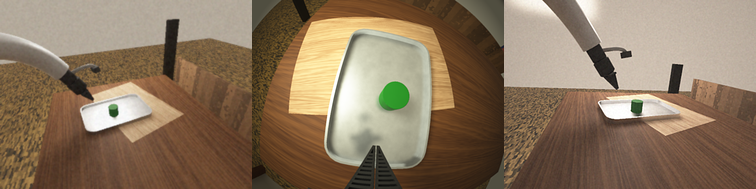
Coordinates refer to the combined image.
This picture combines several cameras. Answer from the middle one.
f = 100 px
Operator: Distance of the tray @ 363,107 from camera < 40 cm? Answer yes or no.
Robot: yes
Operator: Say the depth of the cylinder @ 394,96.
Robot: The cylinder @ 394,96 appears at a camera distance of 16.8 cm.
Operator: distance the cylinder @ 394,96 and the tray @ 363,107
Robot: The straight-line distance between the cylinder @ 394,96 and the tray @ 363,107 is 6.8 cm.
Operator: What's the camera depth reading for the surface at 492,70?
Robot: Relative to the camera, the surface at 492,70 sits at a depth of 34.0 cm.
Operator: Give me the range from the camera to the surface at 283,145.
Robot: The estimated depth of the surface at 283,145 from the camera is 15.6 cm.
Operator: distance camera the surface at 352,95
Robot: The surface at 352,95 has a depth from the camera of 20.4 cm.
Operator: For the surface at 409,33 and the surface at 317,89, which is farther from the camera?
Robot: Measured from the camera, the farther of the surface at 409,33 and the surface at 317,89 is the surface at 409,33.
